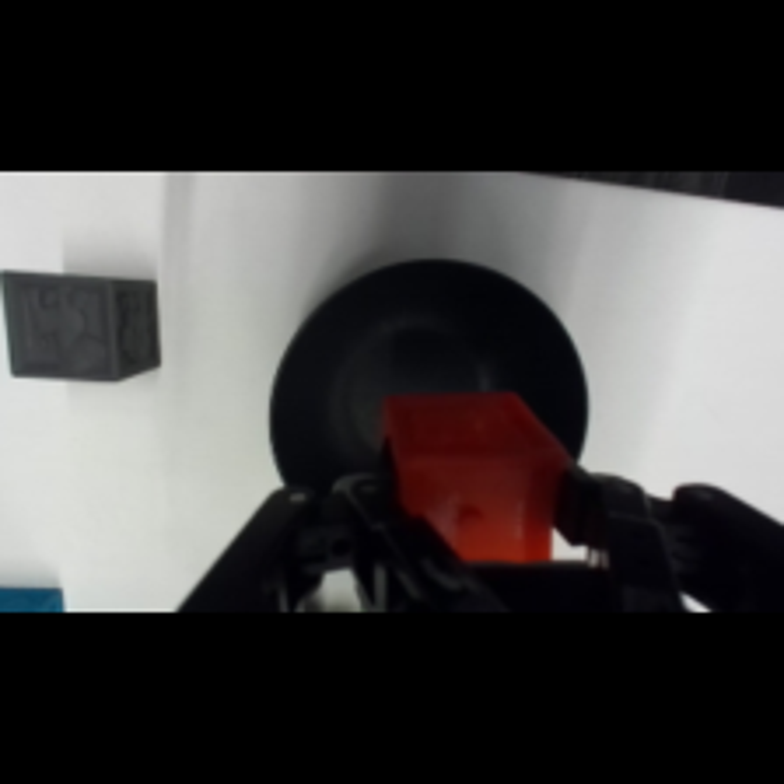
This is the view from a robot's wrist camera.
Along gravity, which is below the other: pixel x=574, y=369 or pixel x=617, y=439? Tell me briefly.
Of pixel x=574, y=369 and pixel x=617, y=439, pixel x=617, y=439 is lower.

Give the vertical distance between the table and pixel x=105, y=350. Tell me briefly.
Pixel x=105, y=350 is 1.9 inches above the table.

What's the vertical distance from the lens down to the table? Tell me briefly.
The lens's height over the table is 11.1 inches.

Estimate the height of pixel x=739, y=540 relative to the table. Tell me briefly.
Relative to the table, the height of pixel x=739, y=540 is 7.8 inches.

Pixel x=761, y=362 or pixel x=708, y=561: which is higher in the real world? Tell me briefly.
Of pixel x=761, y=362 and pixel x=708, y=561, pixel x=708, y=561 is higher.

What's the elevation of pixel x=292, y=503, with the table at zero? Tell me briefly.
Pixel x=292, y=503 is 7.2 inches above the table.

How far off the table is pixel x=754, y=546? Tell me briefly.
Measured up from the table, pixel x=754, y=546 is at 7.9 inches.

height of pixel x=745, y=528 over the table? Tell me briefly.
Relative to the table, the height of pixel x=745, y=528 is 7.7 inches.

